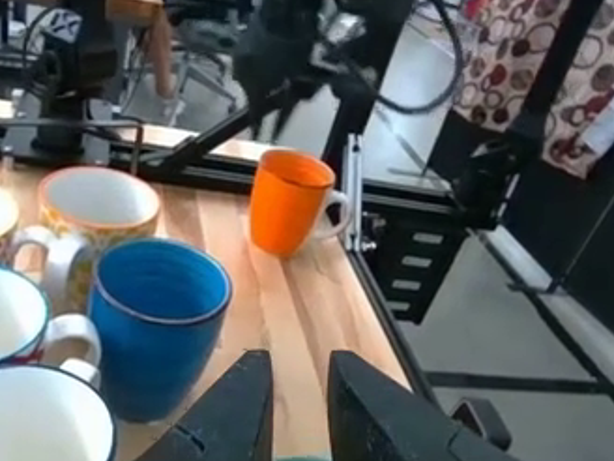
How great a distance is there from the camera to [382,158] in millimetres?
3657

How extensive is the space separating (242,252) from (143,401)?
0.339 meters

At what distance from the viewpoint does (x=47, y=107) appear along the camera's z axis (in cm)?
72.0

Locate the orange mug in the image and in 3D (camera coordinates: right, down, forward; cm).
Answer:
(292, 199), at (-1.7, -3.3, 66.5)

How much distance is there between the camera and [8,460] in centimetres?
24.3

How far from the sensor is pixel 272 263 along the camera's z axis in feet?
2.310

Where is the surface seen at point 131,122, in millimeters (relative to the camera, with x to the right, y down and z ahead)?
(-242, -147, 828)

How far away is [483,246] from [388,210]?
7.667 ft

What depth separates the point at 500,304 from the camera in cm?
266.0

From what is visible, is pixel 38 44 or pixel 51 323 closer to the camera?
pixel 51 323

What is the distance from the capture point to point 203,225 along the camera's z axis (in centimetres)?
73.1

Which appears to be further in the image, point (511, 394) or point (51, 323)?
point (511, 394)

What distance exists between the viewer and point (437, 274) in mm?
973

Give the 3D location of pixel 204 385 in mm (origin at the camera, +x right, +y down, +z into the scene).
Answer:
(-87, 132, 504)

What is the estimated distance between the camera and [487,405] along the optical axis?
0.516m

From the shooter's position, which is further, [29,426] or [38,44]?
[38,44]

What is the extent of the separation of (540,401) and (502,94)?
1498mm

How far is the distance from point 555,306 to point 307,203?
2382mm
